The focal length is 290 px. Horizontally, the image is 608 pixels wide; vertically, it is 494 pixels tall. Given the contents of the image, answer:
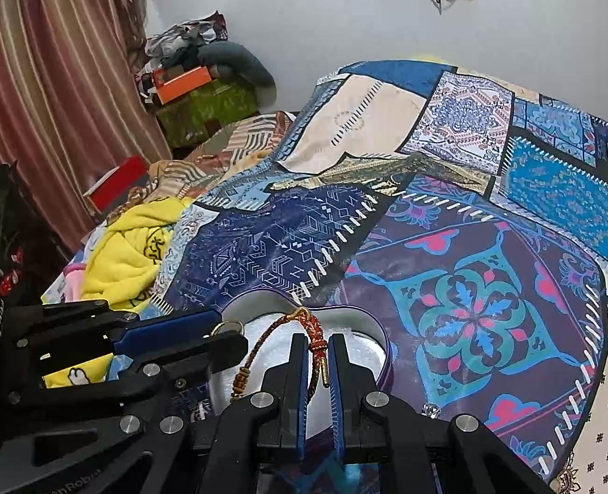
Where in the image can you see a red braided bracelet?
[275, 337]

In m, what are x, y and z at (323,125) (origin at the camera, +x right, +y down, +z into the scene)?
(0.032, -0.211, 0.472)

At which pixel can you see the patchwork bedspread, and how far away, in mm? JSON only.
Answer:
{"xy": [462, 319], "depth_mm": 150}

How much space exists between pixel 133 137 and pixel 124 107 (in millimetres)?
206

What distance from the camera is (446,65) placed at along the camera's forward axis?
0.518 meters

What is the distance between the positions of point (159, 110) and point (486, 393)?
68.90 inches

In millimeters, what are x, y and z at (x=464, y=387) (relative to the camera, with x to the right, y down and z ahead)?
(88, 75, 126)

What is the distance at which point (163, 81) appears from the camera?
3.996ft

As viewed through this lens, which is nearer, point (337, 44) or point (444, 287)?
point (444, 287)

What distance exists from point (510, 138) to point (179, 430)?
1.818 ft

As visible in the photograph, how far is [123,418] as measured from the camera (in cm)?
6.1

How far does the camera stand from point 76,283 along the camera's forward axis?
502 millimetres

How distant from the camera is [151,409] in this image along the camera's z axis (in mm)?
71

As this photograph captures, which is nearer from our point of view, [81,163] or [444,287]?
[444,287]

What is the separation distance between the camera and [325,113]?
19.12 inches

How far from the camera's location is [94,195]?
896 millimetres

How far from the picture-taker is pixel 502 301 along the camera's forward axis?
0.144m

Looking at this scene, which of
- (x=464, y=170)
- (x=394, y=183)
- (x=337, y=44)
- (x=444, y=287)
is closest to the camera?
(x=444, y=287)

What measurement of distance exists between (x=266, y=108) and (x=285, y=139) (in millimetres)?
1345
